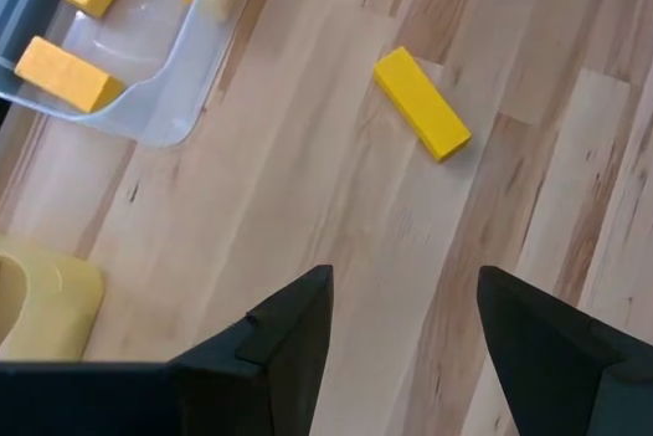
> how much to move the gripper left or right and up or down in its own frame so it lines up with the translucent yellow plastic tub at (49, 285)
You'd move 18.1 centimeters to the left and 4.9 centimeters down.
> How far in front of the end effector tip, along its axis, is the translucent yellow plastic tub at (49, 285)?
Looks like 8.5 centimeters.
